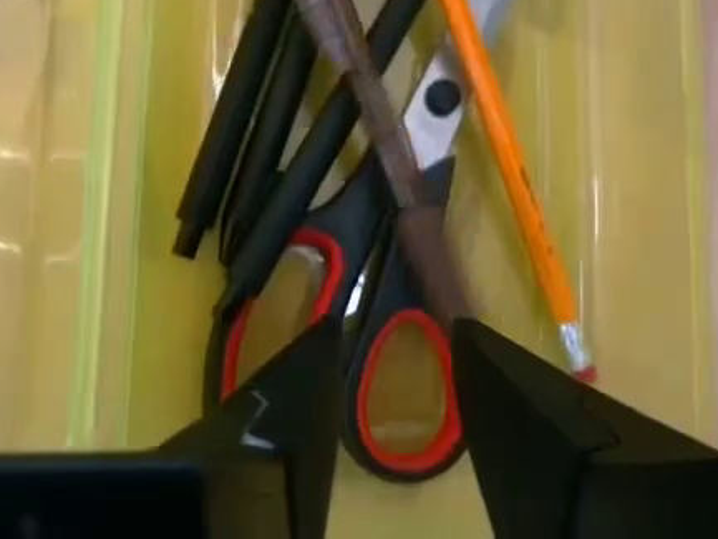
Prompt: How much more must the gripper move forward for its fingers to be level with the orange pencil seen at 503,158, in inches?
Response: 2.1 inches.

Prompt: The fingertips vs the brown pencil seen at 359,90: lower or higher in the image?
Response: Lower.

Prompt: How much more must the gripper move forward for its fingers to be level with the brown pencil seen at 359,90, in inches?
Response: 2.1 inches.

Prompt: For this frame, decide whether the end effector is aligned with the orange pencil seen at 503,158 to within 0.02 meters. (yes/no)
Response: No.

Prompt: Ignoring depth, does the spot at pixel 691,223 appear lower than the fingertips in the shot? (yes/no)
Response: No.

